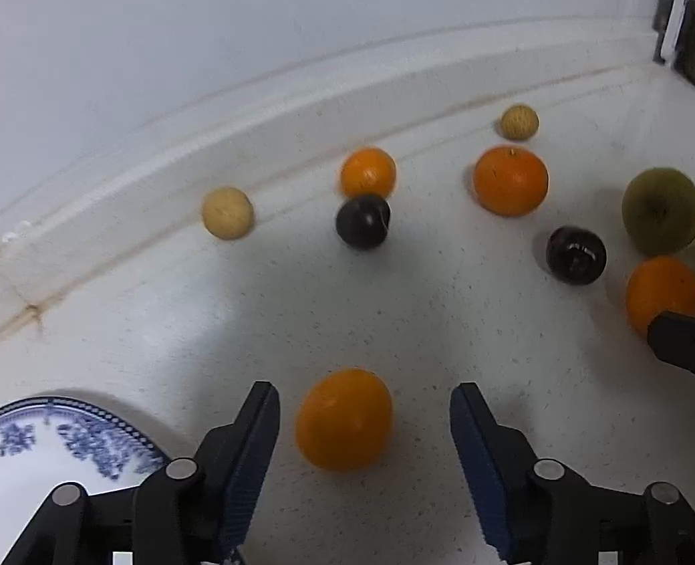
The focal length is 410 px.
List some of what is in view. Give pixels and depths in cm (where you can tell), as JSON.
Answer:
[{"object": "plate", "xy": [2, 475]}, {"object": "white counter", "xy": [236, 315], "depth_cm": 18.7}]

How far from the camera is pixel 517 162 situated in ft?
0.630

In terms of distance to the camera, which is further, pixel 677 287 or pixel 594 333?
pixel 594 333

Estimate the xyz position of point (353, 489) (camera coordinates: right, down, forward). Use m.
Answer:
(0.001, 0.074, 0.135)

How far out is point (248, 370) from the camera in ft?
0.552

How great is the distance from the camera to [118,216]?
202mm

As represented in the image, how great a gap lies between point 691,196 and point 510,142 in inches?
5.18

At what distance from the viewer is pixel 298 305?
7.34 inches

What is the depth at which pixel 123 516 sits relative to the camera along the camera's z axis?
66 mm

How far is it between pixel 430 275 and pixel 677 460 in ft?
0.475

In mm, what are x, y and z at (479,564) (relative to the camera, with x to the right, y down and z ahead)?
(44, 97, 112)

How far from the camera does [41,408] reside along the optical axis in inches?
5.75

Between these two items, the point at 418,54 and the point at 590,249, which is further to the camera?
the point at 418,54

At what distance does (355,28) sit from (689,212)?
21.5cm

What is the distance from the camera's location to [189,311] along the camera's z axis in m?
0.190

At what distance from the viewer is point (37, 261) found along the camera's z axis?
0.185 metres

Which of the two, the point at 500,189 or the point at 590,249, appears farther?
the point at 500,189

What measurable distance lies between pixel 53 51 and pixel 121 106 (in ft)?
0.168
